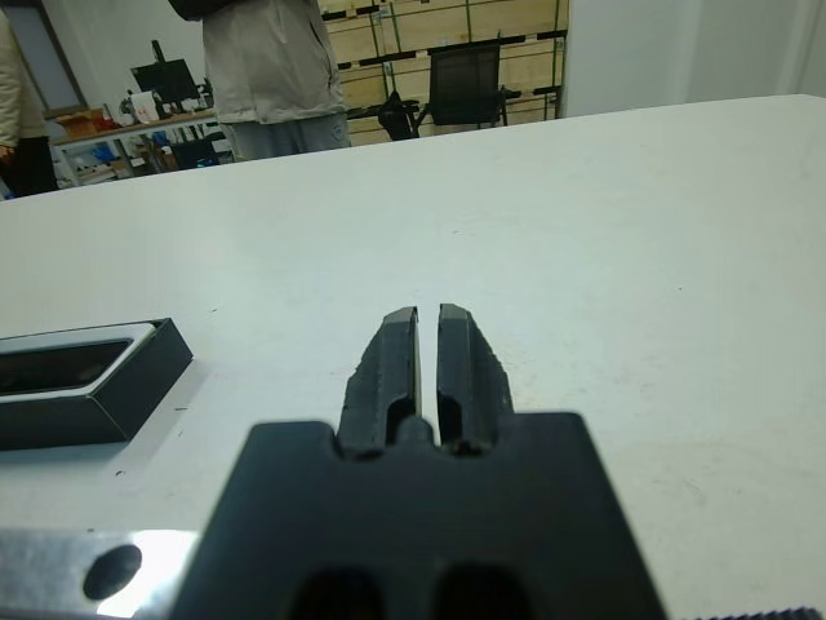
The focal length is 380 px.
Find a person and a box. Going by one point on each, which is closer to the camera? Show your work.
Person: at (265, 65), depth ≈ 113.2 cm
Box: at (92, 380), depth ≈ 13.2 cm
Comparison: 13.2 < 113.2
Closer: box
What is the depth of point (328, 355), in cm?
16.1
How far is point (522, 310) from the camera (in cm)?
17.2
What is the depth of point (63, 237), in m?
0.390
